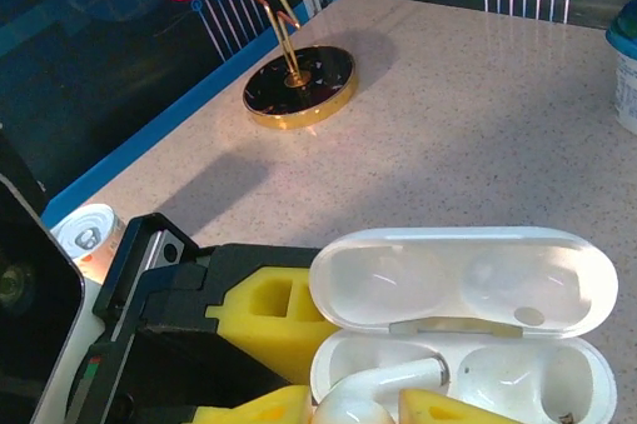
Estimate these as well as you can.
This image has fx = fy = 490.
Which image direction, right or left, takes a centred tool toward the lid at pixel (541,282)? right
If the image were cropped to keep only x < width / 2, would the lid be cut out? yes
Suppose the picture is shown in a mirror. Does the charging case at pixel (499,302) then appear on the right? no
